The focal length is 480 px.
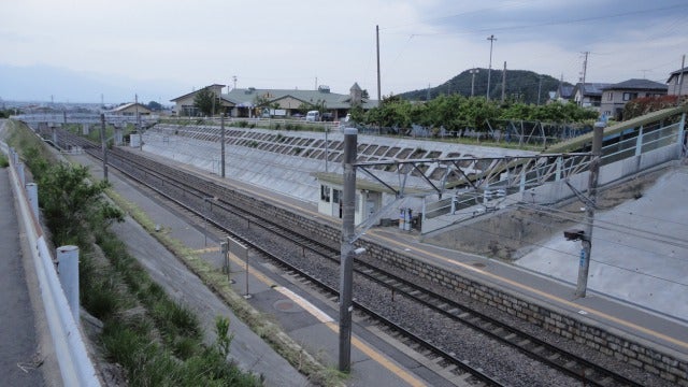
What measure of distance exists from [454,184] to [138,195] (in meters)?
20.1

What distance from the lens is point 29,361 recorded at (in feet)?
16.1

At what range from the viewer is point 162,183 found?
34.5m

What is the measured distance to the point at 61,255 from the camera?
4.79m

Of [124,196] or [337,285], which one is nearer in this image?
[337,285]

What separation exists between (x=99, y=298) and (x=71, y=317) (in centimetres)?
412

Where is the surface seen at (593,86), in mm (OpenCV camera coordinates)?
(32348, -13844, 62625)

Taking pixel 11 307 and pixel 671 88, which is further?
pixel 671 88

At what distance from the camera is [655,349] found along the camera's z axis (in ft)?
32.3

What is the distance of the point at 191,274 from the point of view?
50.1 feet

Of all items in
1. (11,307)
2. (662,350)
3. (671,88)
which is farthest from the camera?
(671,88)

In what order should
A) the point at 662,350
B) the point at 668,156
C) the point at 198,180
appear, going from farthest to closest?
1. the point at 198,180
2. the point at 668,156
3. the point at 662,350

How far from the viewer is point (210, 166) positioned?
139 ft

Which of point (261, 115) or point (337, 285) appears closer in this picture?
point (337, 285)

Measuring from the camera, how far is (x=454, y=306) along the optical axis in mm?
13156

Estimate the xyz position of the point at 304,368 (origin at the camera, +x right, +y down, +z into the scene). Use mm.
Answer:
(-768, 3418, 9469)

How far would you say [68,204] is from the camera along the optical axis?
486 inches

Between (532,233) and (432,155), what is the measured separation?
11.0m

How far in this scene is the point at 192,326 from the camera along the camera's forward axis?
920 cm

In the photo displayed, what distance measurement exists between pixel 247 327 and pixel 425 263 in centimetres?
643

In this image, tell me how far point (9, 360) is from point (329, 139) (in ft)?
96.6

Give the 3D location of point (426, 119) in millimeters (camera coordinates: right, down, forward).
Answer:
(5064, -4535, 29797)

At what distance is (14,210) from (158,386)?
943 centimetres
